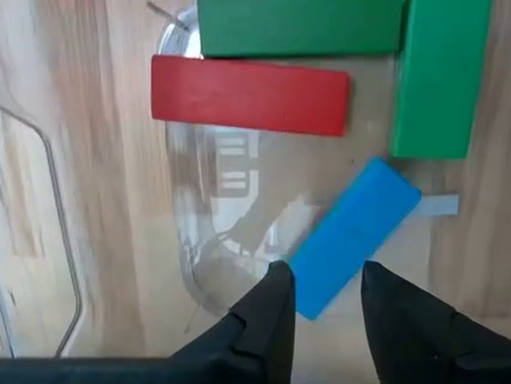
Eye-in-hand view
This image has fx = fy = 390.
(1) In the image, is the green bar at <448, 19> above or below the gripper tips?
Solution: The green bar at <448, 19> appears above the gripper tips in the image.
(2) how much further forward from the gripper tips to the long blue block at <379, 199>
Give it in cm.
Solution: Roughly 5.7 cm.
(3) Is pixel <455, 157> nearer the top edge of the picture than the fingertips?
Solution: Yes.
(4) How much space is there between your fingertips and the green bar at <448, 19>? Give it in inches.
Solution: The fingertips are 4.1 in from the green bar at <448, 19>.
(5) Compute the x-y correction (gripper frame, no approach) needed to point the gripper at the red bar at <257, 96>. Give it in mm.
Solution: To center the red bar at <257, 96> on the tool axis, the gripper moves 23 mm left and 48 mm up.
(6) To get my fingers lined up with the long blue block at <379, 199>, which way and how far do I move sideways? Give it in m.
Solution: About 0.026 m right, I think.
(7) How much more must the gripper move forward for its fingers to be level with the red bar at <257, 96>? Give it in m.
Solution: The red bar at <257, 96> is 0.058 m ahead.
